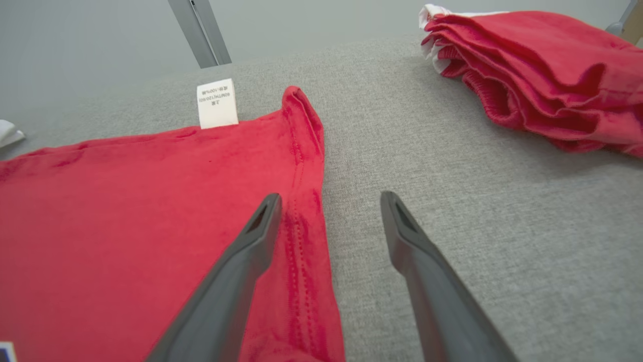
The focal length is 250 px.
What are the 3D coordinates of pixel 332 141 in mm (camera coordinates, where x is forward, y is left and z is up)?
(163, -7, 26)

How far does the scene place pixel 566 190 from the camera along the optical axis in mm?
124

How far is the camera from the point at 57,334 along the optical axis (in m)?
0.103

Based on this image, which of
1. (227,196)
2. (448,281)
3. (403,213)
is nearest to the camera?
(448,281)

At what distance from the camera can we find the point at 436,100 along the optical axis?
0.601 ft

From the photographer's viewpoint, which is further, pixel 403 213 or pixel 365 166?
pixel 365 166

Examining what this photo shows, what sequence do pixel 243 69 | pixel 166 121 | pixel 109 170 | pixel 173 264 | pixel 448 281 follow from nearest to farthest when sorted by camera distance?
1. pixel 448 281
2. pixel 173 264
3. pixel 109 170
4. pixel 166 121
5. pixel 243 69

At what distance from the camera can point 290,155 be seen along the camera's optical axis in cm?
15.3

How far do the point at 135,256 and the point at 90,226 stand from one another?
0.042 m

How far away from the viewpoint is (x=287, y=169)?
0.482 feet

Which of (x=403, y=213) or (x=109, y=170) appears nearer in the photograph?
(x=403, y=213)

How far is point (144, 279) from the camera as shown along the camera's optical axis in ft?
0.378

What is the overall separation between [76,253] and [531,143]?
0.266m

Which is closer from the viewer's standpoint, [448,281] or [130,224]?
[448,281]

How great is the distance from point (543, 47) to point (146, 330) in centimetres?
23.7

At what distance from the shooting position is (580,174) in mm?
129

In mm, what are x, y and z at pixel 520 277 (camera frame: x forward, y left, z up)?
(101, -84, -41)

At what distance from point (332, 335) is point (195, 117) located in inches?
7.31

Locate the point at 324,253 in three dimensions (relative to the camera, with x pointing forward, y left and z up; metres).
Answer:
(0.111, -0.002, -0.033)

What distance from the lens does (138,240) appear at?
12.9cm

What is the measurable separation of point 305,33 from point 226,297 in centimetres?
58.9

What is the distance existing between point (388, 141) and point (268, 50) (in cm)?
50.4

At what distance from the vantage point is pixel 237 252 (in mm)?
76
